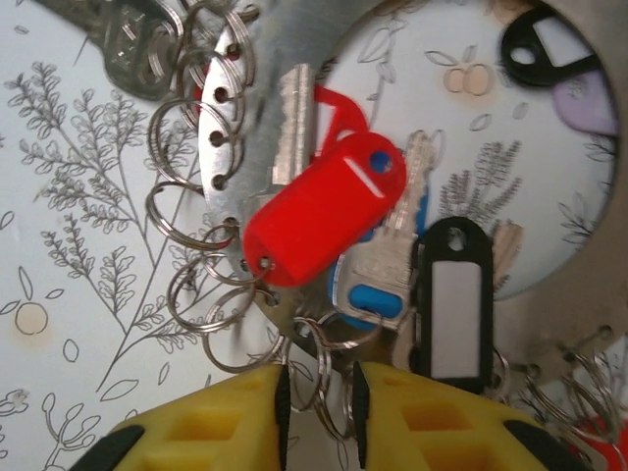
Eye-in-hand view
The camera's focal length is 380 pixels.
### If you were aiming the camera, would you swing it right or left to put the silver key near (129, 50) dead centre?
left

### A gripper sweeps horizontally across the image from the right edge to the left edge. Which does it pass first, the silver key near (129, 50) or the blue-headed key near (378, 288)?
the blue-headed key

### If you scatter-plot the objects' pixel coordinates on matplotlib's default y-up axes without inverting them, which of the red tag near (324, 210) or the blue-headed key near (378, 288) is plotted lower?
the red tag

